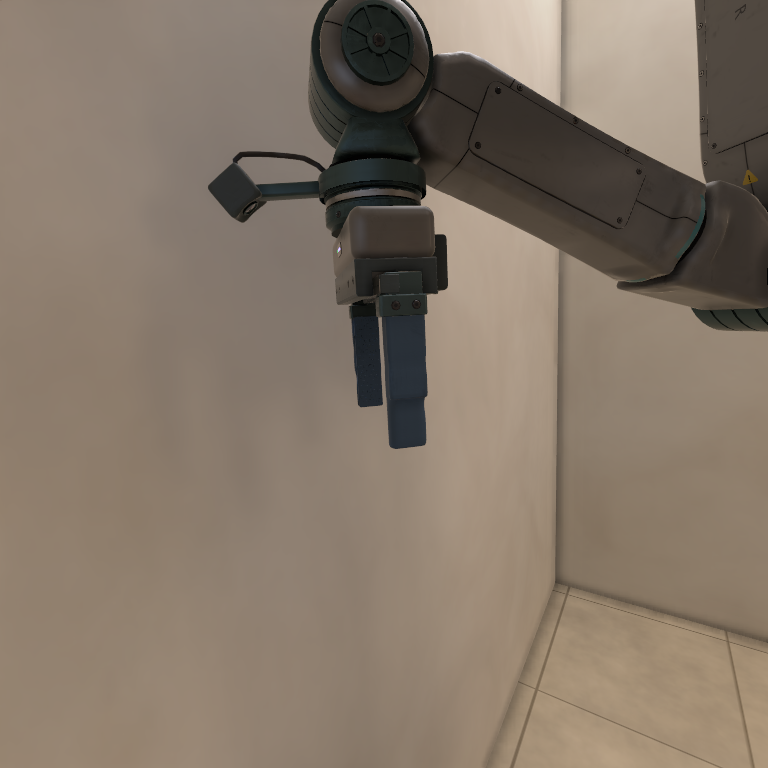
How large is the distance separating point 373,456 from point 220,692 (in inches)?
10.48

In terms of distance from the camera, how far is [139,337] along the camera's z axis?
27.6cm

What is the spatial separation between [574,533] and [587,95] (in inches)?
56.66

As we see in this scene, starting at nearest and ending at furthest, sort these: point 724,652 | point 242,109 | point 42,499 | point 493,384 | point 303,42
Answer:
point 42,499
point 242,109
point 303,42
point 493,384
point 724,652

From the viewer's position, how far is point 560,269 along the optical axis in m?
1.390

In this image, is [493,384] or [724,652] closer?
[493,384]

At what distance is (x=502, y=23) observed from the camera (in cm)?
83.9

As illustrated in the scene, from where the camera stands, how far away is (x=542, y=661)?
122.1cm

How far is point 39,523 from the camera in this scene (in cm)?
23.5

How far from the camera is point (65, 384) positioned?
9.55 inches

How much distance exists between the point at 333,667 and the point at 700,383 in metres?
1.295

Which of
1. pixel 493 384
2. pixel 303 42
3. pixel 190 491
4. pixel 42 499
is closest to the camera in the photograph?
pixel 42 499

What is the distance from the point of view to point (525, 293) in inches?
41.86

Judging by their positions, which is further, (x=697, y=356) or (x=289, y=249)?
(x=697, y=356)

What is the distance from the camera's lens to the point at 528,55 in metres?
1.001

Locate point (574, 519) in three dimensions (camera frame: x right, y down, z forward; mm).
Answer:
(683, 486, 1494)

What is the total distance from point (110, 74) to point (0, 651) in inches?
13.24

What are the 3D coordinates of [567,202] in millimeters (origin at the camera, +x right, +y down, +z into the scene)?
(121, -119, 274)

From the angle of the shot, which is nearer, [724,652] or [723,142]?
[723,142]

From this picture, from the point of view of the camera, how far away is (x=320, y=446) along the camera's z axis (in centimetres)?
43.1

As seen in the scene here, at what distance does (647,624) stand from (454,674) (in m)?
0.952

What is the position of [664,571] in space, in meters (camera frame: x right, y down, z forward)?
(0.918, 0.613, 1.364)

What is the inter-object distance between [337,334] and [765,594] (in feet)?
5.128
